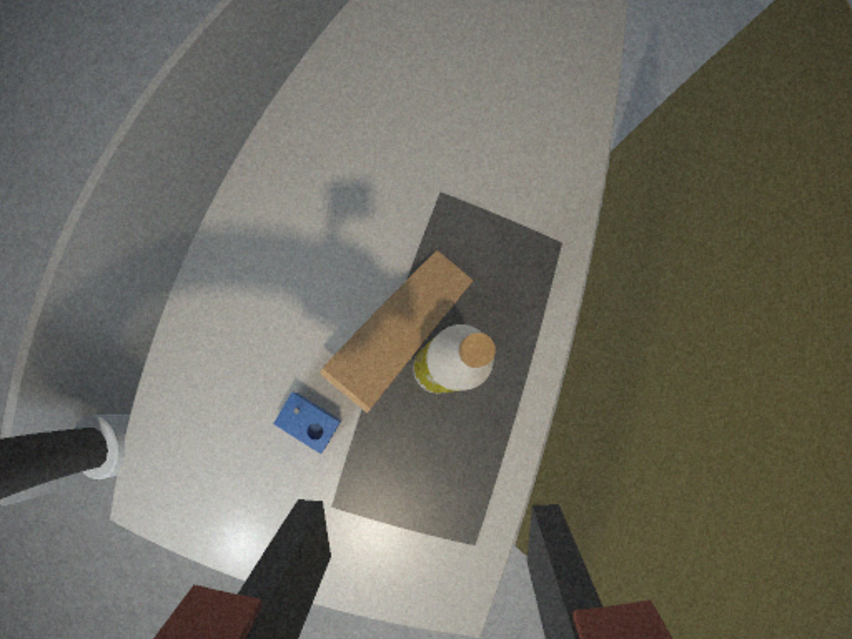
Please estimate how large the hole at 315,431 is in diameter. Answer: approximately 0.8 inches
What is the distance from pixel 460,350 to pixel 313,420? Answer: approximately 8.4 inches
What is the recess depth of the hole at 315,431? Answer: approximately 1.0 inches
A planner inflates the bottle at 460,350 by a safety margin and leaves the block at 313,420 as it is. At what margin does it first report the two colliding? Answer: approximately 4.3 inches
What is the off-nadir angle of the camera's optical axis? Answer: approximately 14 deg
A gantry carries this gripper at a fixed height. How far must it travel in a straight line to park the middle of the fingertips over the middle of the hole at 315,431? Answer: approximately 3.0 inches
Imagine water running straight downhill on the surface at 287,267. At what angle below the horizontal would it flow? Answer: approximately 0 deg
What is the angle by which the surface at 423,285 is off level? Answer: approximately 24 deg
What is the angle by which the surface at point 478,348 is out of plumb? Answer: approximately 90 deg
